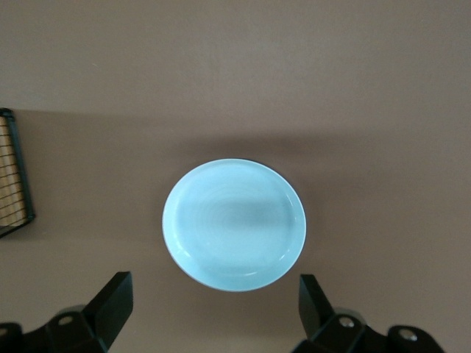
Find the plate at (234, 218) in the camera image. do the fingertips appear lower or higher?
lower
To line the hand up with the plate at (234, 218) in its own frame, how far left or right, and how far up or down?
right 0.9 cm / down 2.0 cm
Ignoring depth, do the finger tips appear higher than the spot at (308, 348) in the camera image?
yes
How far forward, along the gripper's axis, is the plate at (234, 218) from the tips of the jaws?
~21.7 cm
